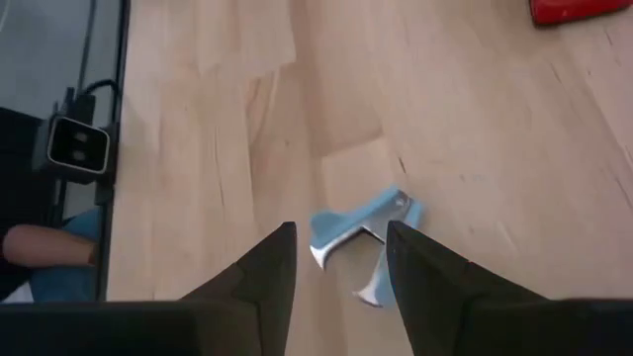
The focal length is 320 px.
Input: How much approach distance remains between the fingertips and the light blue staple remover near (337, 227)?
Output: 4.0cm forward.
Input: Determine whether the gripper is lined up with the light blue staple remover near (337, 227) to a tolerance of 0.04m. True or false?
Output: True
